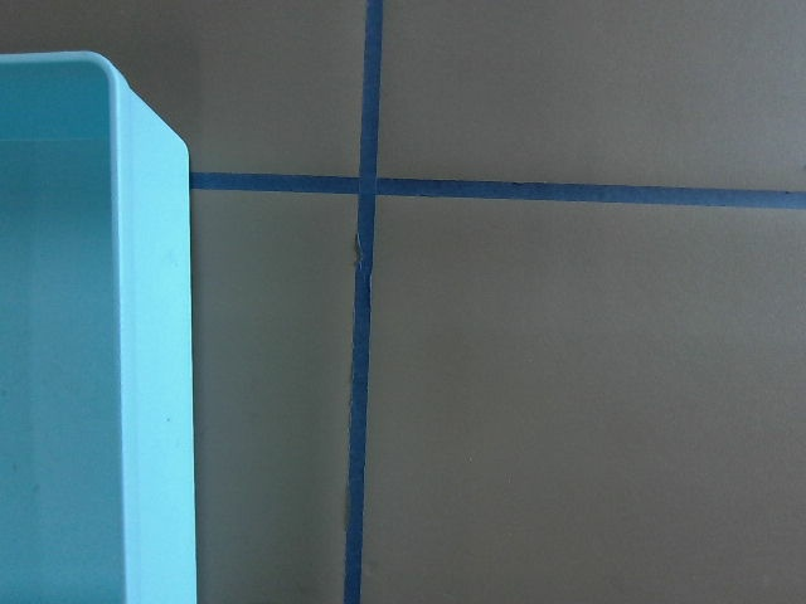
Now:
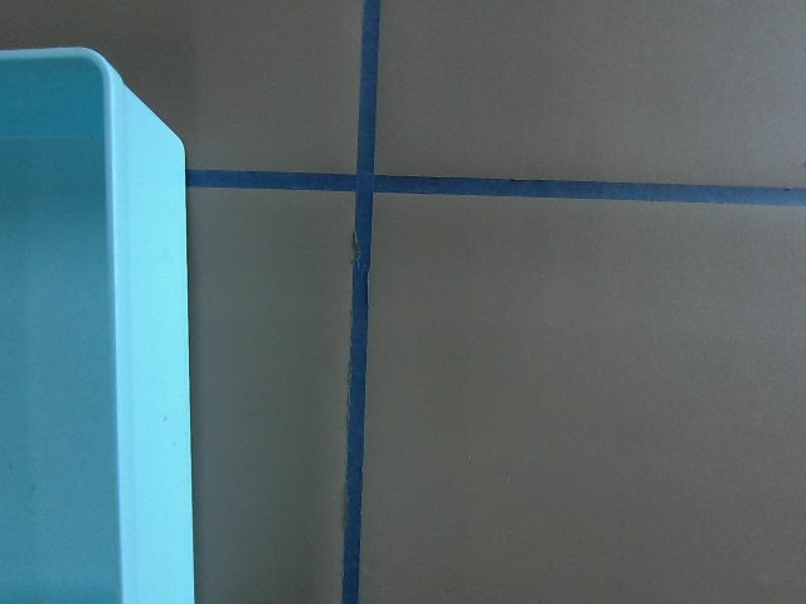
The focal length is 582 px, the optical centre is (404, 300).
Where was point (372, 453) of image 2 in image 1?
[374, 454]
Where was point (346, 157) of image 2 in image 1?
[349, 160]
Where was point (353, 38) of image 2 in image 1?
[356, 41]
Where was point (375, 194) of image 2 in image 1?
[378, 197]
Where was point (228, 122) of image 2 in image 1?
[232, 125]
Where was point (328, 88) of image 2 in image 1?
[330, 91]
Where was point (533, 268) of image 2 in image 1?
[534, 271]
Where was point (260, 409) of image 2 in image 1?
[262, 410]
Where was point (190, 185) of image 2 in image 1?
[194, 188]
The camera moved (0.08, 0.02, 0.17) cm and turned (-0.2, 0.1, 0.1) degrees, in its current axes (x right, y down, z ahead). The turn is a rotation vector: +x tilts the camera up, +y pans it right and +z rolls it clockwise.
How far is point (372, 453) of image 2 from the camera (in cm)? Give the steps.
Match in image 1: (374, 454)
Lens distortion: small
Corrected for the turn = (374, 454) rotated by (0.2, -0.1, -0.1) degrees = (373, 452)
Parallax in x = 373 - 372 = 1 px, too small to triangulate
Depth ≈ 34.8 cm
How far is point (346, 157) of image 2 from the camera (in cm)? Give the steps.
Match in image 1: (349, 160)
Lens distortion: small
Corrected for the turn = (349, 160) rotated by (0.2, -0.1, -0.1) degrees = (348, 158)
Parallax in x = 348 - 346 = 2 px, too small to triangulate
Depth ≈ 34.4 cm
